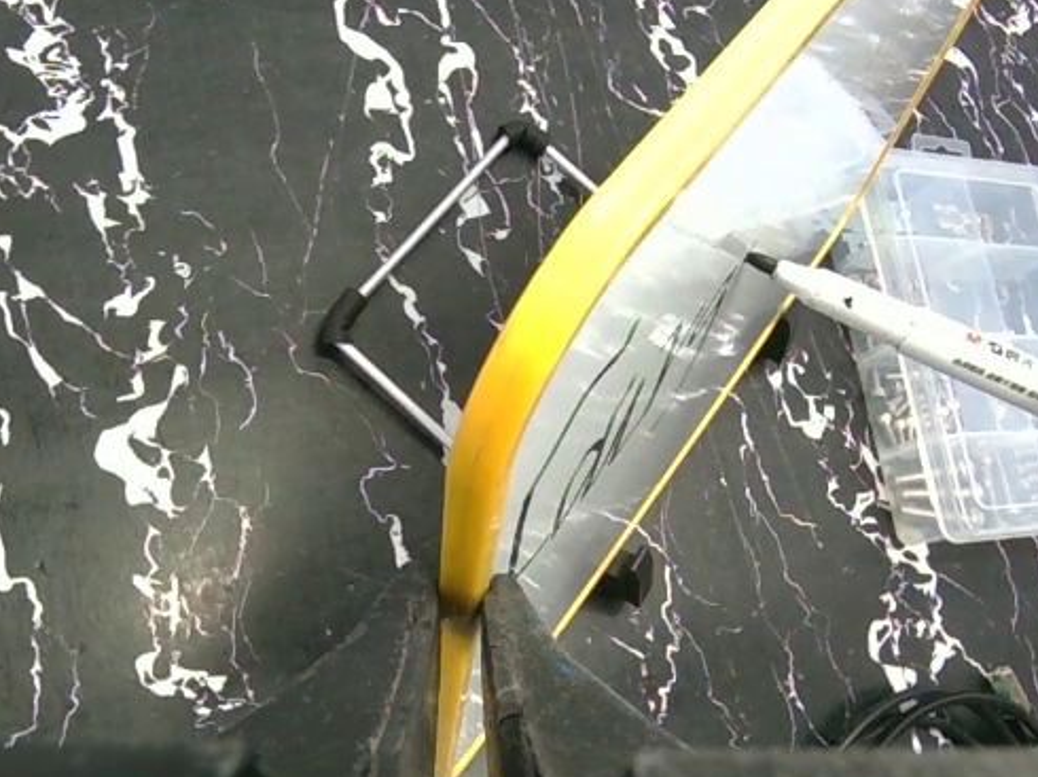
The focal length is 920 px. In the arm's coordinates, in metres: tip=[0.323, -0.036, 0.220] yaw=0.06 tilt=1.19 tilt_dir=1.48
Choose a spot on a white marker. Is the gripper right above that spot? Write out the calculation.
White marker: pixel (973, 358)
Where the gripper would land: (259, 672)
Error right in the image ≈ 0.102 m
Error up in the image ≈ 0.049 m
Image right, in the arm's axes = (cos(yaw), sin(yaw)) = (cos(0.06), sin(0.06)) = (0.998, 0.060)
Image up, in the arm's axes = (-sin(yaw), cos(yaw)) = (-0.060, 0.998)
Move = error right * image right + error up * image up = 0.102 * (0.998, 0.060) + 0.049 * (-0.060, 0.998) = (0.099, 0.055) m
New position = tip + move = (0.323, -0.036) + (0.099, 0.055) = (0.422, 0.019) m
Distance to move = sqrt(0.099^2 + 0.055^2) = 0.113 m
Lined up (within 0.02 m)? 0.113 >= 0.02, so no
